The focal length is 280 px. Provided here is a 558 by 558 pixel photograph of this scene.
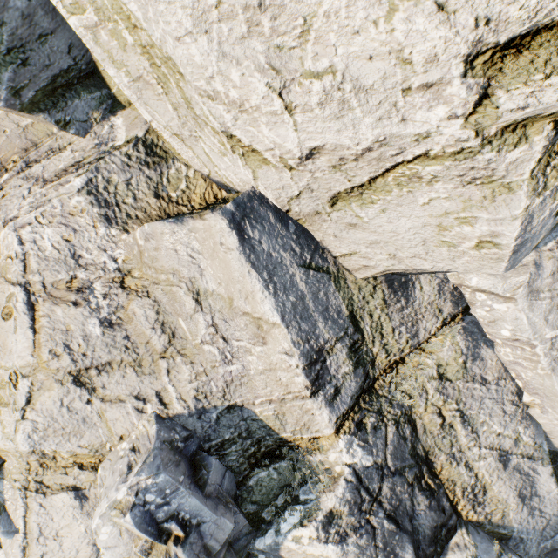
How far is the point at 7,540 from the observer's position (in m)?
6.59

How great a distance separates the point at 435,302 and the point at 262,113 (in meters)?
5.54

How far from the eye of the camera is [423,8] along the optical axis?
279 centimetres

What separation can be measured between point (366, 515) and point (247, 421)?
3446mm

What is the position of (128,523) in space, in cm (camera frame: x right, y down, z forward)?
(-266, 432, 493)

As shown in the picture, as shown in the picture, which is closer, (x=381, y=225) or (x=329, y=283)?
(x=381, y=225)

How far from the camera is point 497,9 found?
8.59ft

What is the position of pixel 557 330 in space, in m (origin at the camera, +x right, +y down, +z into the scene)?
(6.05, 1.11, 6.06)

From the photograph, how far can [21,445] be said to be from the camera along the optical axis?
21.0ft

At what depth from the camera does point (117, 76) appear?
16.2ft

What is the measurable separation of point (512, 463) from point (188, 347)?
8.86 m

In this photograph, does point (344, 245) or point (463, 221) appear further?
point (344, 245)

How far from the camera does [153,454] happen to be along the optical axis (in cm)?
547

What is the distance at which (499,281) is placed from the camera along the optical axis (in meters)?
5.94

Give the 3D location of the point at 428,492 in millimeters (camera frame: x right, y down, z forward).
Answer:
(3758, 5357, 7012)

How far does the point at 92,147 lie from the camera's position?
20.0 ft

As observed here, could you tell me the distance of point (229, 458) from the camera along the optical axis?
653 cm

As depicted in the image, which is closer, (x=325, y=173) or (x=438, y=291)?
(x=325, y=173)

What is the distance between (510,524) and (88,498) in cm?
1077

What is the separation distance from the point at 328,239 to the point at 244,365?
3255 mm

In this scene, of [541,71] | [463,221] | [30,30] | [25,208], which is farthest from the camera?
[25,208]

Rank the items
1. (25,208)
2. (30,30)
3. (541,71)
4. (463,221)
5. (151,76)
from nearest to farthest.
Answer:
1. (541,71)
2. (463,221)
3. (151,76)
4. (30,30)
5. (25,208)

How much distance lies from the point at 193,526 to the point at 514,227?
25.0ft
